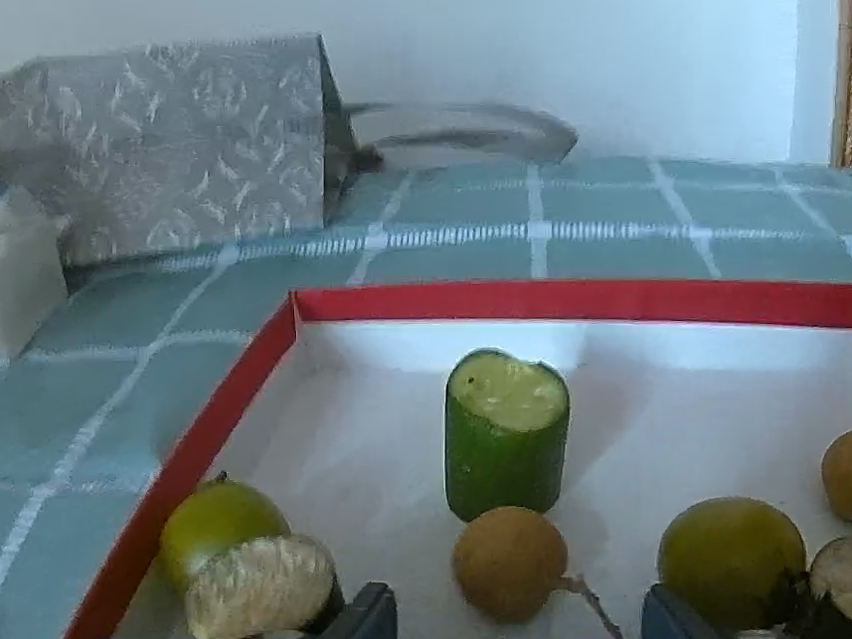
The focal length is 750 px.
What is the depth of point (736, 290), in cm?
26.8
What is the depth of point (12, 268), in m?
0.313
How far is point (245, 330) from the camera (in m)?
0.322
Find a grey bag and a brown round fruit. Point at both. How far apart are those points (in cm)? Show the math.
Grey bag: at (193, 143), depth ≈ 38.7 cm
Brown round fruit: at (508, 560), depth ≈ 16.8 cm
Difference across the image ≈ 27.4 cm
Depth difference = 38.7 − 16.8 = 21.9 cm
Straight-line distance = √(difference across the image² + depth difference²) = √(27.4² + 21.9²) = 35.1 cm
